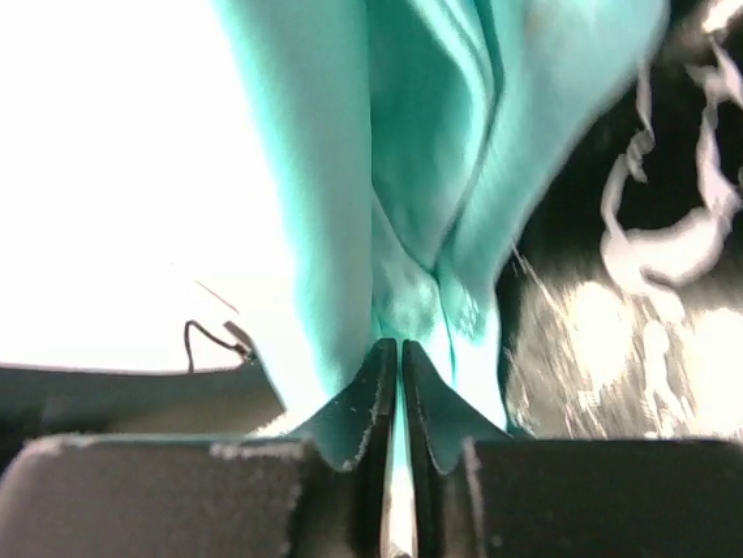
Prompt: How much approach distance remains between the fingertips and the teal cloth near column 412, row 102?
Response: 1.8 cm

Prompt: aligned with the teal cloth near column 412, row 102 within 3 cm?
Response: no

